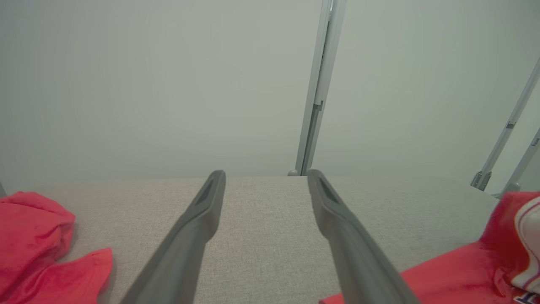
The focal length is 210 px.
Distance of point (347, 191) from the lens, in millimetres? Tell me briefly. Looks like 419mm.
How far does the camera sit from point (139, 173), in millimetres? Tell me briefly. Somewhere near 655mm.
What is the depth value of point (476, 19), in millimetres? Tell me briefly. 679mm from the camera.
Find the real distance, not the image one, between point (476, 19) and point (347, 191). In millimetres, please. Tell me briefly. Estimated: 841mm.
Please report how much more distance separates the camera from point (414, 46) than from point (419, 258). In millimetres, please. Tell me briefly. Point (414, 46) is farther by 418mm.
